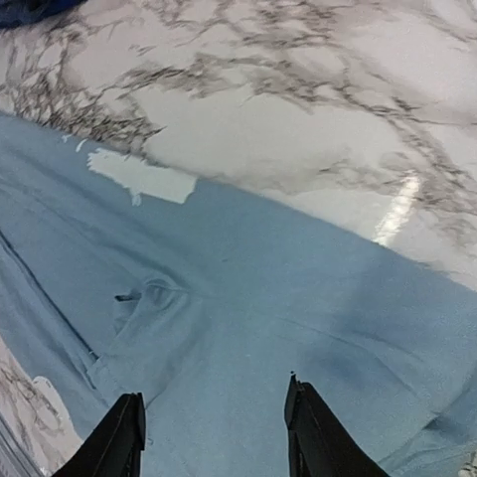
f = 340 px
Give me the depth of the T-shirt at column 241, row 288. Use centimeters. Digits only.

21.4

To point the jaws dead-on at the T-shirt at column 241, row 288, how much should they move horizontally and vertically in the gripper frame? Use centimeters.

right: 2.4 / down: 3.6

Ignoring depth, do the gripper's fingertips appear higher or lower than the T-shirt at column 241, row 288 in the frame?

lower

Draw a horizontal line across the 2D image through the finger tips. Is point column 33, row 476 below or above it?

below

